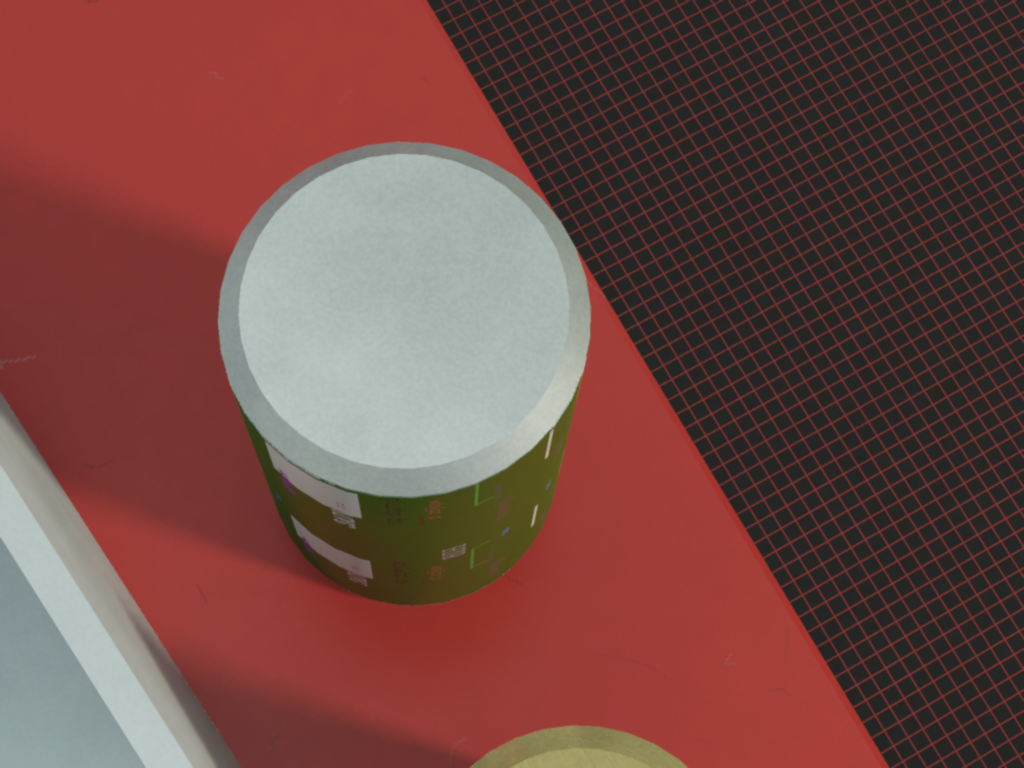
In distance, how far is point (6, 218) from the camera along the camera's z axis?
484 mm

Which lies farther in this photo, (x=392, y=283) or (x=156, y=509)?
(x=156, y=509)

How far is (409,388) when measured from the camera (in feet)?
1.144

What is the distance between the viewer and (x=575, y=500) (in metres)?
0.469

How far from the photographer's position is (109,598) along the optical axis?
356mm

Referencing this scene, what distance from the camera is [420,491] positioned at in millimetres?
347

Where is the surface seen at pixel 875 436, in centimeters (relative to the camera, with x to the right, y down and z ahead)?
(25.4, 3.7, 140.7)

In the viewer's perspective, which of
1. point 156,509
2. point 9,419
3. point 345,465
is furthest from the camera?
point 156,509

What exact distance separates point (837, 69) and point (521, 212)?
1166mm

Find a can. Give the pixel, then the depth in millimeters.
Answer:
[407,365], 350 millimeters

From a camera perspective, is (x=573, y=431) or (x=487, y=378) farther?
(x=573, y=431)

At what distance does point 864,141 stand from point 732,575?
1046 mm

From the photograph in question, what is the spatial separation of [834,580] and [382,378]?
1.066 m

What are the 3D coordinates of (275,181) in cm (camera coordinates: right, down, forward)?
(-5.7, -4.9, 48.8)

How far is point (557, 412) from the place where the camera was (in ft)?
1.155

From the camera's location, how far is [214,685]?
455mm

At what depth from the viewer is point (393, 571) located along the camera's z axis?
41.6 cm

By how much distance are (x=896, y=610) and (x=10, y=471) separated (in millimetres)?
1127
